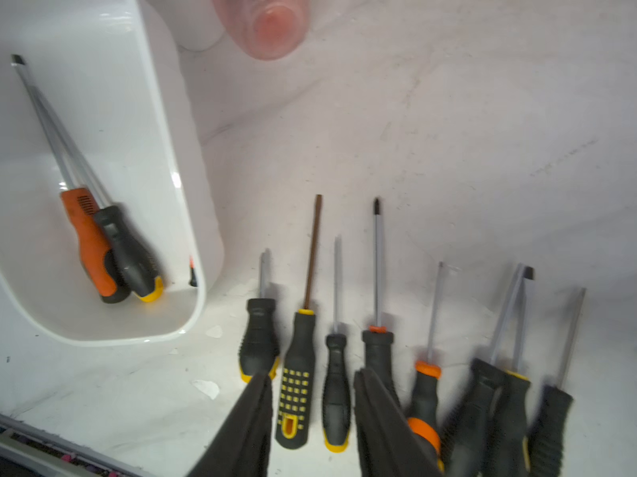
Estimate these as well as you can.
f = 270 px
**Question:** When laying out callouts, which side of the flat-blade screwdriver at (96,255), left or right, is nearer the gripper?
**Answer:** right

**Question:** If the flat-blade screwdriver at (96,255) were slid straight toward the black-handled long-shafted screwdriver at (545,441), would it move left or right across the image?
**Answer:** right

